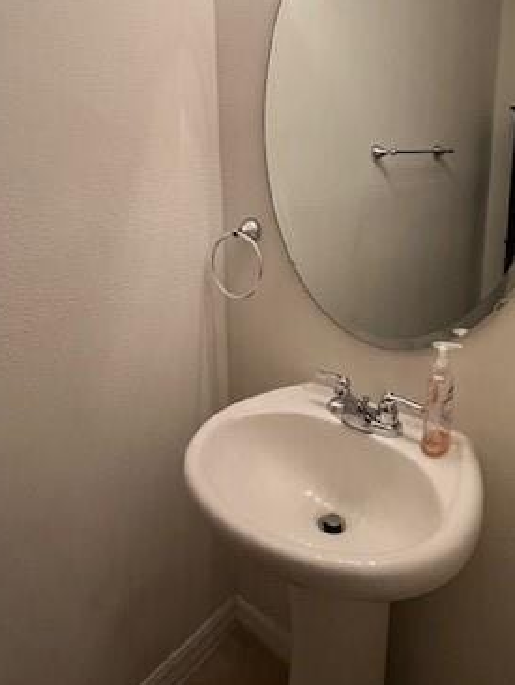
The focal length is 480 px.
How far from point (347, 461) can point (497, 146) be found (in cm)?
64

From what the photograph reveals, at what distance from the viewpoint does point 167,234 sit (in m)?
1.04

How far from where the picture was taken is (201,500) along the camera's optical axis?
81 centimetres

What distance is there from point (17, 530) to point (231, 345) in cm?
60

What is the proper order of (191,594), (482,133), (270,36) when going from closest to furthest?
(482,133)
(270,36)
(191,594)

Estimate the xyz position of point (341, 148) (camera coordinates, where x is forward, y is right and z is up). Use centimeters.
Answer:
(95, 18, 41)

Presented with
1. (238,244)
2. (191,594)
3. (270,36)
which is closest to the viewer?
(270,36)

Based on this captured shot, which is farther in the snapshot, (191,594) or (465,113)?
(191,594)

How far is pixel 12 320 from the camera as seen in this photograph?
2.75 feet

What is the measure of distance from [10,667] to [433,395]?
94 cm

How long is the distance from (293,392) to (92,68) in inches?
30.3

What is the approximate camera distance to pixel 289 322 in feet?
3.68

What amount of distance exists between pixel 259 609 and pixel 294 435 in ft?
2.29

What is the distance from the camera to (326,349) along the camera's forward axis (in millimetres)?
1075

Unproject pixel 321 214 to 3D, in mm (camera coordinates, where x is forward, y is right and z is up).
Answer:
(1012, 137, 283)

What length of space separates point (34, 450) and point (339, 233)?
734 mm

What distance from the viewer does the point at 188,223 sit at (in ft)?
3.54

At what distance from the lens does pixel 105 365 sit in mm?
1013

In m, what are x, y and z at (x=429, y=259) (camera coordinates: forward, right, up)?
(0.91, 0.33, 0.16)

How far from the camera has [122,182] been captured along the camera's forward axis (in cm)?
92

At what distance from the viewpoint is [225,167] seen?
111 cm

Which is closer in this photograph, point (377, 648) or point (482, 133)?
point (482, 133)

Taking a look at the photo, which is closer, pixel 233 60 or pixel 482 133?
pixel 482 133
